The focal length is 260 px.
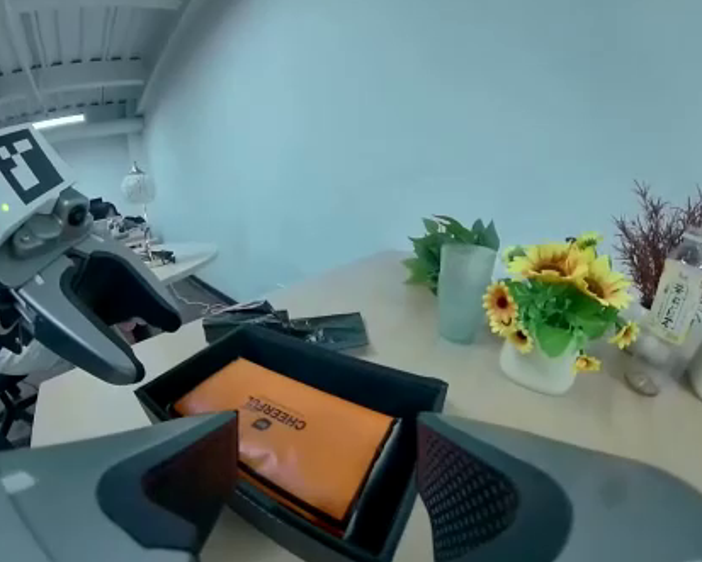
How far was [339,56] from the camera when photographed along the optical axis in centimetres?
83.1

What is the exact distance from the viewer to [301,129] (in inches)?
42.46

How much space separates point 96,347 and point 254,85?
5.241ft

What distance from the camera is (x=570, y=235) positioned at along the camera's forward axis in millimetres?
588

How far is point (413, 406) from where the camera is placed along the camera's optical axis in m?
0.18

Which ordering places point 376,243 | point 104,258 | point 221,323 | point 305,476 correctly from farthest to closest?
1. point 376,243
2. point 221,323
3. point 104,258
4. point 305,476

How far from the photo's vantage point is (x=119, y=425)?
207 mm

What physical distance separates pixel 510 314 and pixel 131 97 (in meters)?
5.39

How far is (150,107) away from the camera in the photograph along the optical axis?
2.45 m

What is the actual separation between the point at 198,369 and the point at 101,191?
515.8 centimetres

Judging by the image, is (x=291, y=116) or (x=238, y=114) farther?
(x=238, y=114)

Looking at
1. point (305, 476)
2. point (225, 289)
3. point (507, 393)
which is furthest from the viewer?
point (225, 289)

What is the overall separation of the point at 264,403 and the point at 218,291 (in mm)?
2478

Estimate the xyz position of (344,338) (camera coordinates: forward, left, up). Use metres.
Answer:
(0.388, 0.010, -0.089)

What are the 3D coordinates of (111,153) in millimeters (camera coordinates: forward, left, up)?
(3029, 3955, 2199)

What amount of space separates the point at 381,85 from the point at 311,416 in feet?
3.31

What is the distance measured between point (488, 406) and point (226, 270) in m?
2.18

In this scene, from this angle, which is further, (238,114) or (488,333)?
(238,114)

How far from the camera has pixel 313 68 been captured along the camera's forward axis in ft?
3.02

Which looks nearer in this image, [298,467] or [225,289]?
[298,467]

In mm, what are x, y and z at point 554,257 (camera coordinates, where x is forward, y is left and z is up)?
(256, -235, 29)

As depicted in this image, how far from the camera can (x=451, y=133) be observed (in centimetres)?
71.0

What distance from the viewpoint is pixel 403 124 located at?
793 mm
